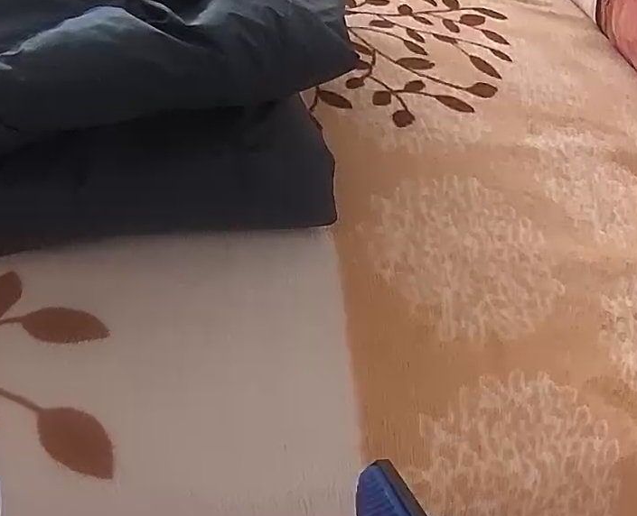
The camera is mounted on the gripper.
The estimated depth of the surface at column 209, row 354 from the camera is 0.208 m.
Measured from the camera, the surface at column 70, row 394 is 0.186 m away.
The scene depth at the surface at column 305, row 385 is 0.206 m.
